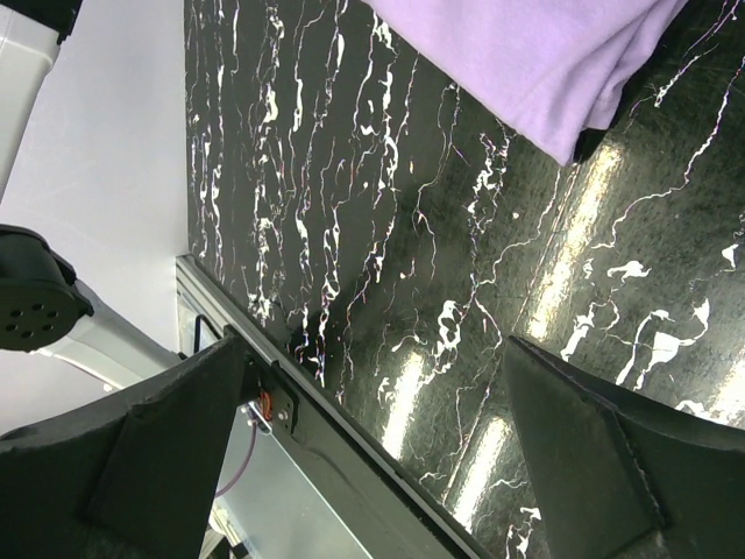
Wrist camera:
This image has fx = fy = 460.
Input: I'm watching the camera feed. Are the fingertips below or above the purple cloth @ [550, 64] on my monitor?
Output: below
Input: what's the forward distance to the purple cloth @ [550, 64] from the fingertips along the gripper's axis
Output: about 174 mm
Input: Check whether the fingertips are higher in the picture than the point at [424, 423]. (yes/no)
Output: yes
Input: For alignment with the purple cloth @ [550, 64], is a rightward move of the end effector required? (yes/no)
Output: yes
